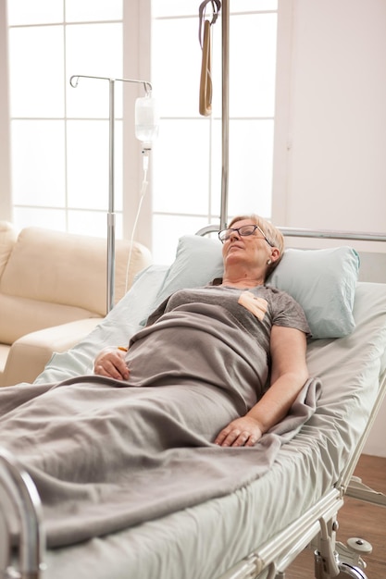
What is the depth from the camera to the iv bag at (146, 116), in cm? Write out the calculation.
Opposite edges: (147, 94), (147, 145)
True size across the line of sight ≈ 18.0 cm
Apparent size = 145 − 94 = 51 px
Focal length ≈ 760 px
Depth = focal length × true size / apparent size = 760 × 18.0 / 51 = 268.2 cm
